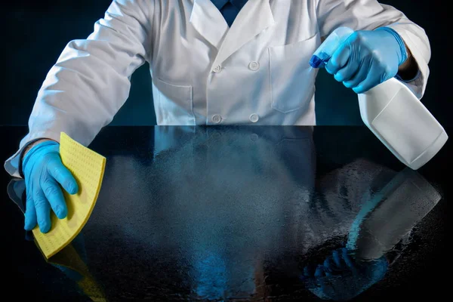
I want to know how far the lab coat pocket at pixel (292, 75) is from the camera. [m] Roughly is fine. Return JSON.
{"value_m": 1.79}
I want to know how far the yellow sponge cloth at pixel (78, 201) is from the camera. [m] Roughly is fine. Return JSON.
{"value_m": 1.06}
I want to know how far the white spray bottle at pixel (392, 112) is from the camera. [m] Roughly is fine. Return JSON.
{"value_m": 1.37}
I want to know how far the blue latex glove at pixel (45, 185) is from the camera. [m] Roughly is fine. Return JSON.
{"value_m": 1.13}
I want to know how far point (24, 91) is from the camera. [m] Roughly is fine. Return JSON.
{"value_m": 2.45}
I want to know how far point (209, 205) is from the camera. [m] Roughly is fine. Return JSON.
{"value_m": 1.15}
